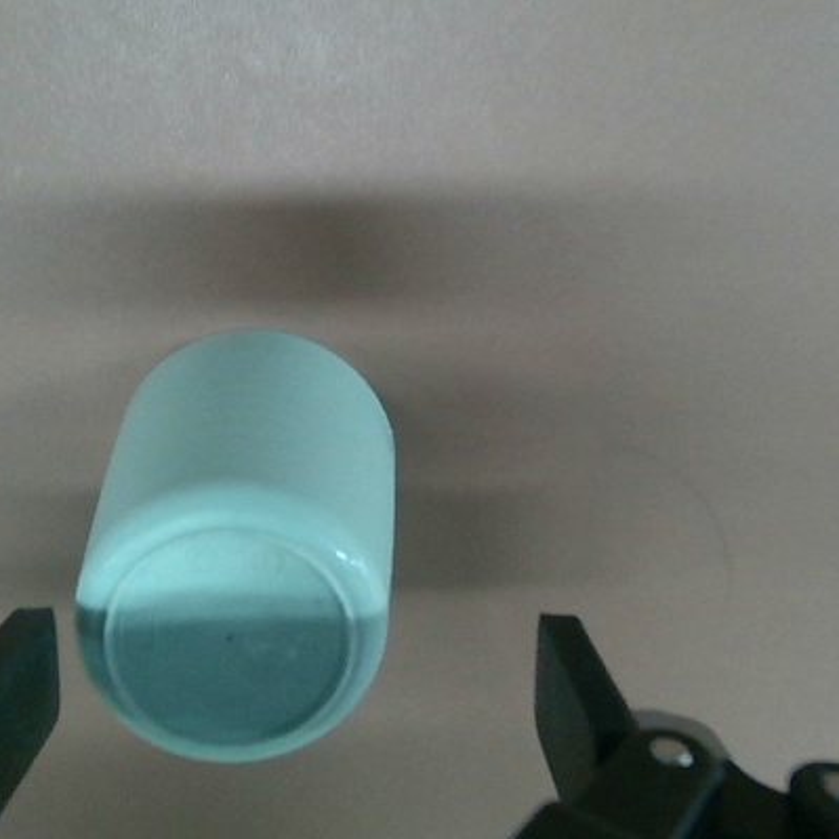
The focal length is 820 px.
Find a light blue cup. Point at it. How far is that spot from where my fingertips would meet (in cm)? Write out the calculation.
Where the fingertips would meet: at (305, 633), depth ≈ 16.4 cm
Light blue cup: at (234, 585), depth ≈ 13.9 cm
Ahead = object depth − fingertip depth = 13.9 − 16.4 = -2.5 cm
Right of the fingertips ≈ -1.0 cm
Down from the fingertips ≈ -1.7 cm
Distance = √(ahead² + right² + down²) = √((-2.5)² + (-1.0)² + (-1.7)²) = 3.2 cm
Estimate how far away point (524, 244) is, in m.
0.21
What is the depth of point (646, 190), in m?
0.21
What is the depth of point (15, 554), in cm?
22.2
